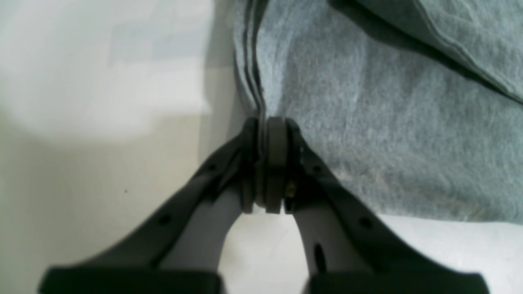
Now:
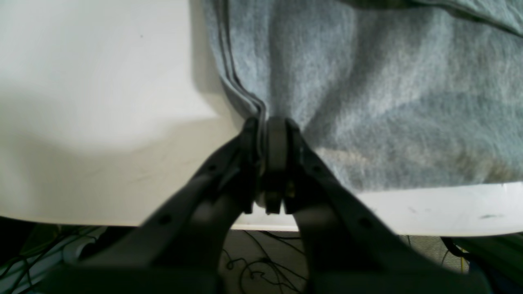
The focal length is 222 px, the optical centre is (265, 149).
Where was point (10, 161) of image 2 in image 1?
out of view
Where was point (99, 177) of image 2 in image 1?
out of view
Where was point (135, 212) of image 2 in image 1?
out of view
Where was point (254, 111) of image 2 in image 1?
moved
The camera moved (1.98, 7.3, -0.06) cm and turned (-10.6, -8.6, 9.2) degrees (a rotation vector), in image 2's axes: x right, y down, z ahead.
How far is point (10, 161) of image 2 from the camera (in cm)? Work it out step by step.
Match in image 1: out of view, so can't triangulate
Depth ≈ 15.0 cm
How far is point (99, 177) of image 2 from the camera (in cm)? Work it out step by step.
Match in image 1: out of view, so can't triangulate
Depth ≈ 14.1 cm
